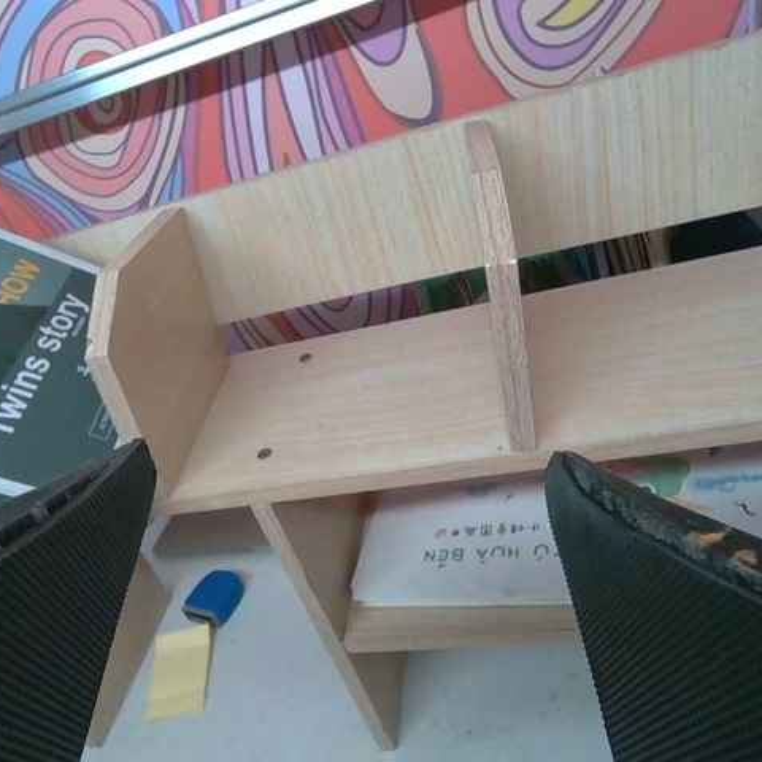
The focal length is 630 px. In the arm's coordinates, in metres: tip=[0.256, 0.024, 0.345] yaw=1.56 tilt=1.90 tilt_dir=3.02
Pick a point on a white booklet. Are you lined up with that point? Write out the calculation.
White booklet: at (469, 543)
Where the gripper would land if lowered vertically: (439, 687)
Error right in the picture ≈ 0.010 m
Error up in the picture ≈ 0.161 m
Picture right, in the arm's axes = (cos(yaw), sin(yaw)) = (cos(1.56), sin(1.56)) = (0.011, 1.000)
Picture up, in the arm's axes = (-sin(yaw), cos(yaw)) = (-1.000, 0.011)
Move = error right * picture right + error up * picture up = 0.010 * (0.011, 1.000) + 0.161 * (-1.000, 0.011) = (-0.161, 0.012) m
Target = tip + move = (0.256, 0.024) + (-0.161, 0.012) = (0.095, 0.036) m
Distance to move = sqrt((-0.161)^2 + 0.012^2) = 0.161 m
Lined up (within 0.02 m)? 0.161 >= 0.02, so no
